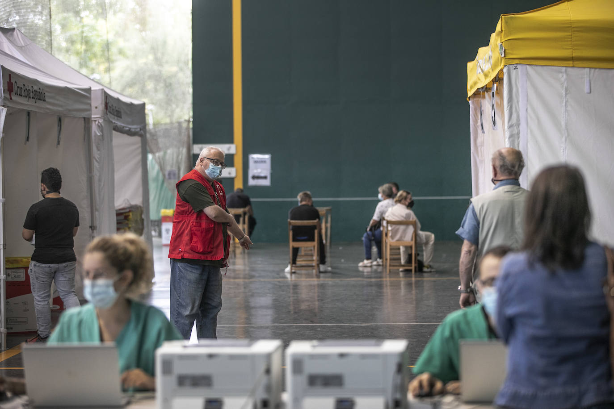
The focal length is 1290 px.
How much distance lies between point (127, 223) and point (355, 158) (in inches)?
575

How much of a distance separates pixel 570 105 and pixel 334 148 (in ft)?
75.9

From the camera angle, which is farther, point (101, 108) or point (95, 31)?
point (95, 31)

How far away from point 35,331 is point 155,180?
2430 centimetres

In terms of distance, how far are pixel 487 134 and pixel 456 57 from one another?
2075 cm

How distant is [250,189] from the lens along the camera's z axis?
32.1 m

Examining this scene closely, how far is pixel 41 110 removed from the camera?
12.0m

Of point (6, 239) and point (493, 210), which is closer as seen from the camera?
point (493, 210)

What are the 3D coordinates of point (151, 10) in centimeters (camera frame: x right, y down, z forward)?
(-399, -499, 3316)

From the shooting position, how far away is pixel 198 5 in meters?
32.2

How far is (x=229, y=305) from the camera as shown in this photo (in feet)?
49.9

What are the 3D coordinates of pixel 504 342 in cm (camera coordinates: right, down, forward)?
(55, 39, 363)

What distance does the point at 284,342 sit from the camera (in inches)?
451

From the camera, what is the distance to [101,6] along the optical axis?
2139 cm

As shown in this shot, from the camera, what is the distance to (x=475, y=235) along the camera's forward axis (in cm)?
765

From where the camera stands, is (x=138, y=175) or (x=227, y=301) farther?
(x=138, y=175)

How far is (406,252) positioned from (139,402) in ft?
55.0

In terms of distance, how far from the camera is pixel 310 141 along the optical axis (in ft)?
106

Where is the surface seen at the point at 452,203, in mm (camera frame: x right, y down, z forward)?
(3557, -16, 31719)

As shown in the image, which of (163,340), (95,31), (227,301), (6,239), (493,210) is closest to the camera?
(163,340)

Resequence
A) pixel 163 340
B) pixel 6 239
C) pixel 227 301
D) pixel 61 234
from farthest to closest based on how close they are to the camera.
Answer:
pixel 227 301, pixel 6 239, pixel 61 234, pixel 163 340

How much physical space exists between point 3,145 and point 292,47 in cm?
1980

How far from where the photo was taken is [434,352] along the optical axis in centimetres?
465
